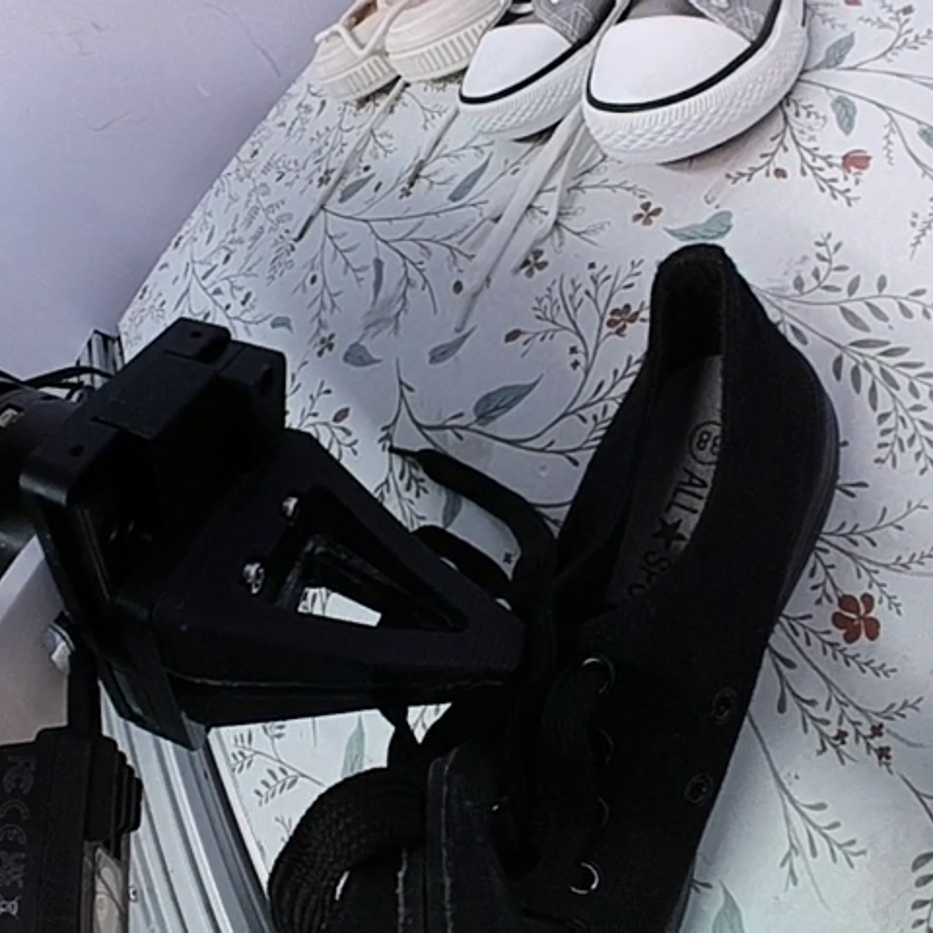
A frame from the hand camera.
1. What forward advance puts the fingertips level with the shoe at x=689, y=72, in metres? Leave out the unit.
0.178
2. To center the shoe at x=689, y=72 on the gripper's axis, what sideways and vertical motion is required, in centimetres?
right: 9.8, up: 13.1
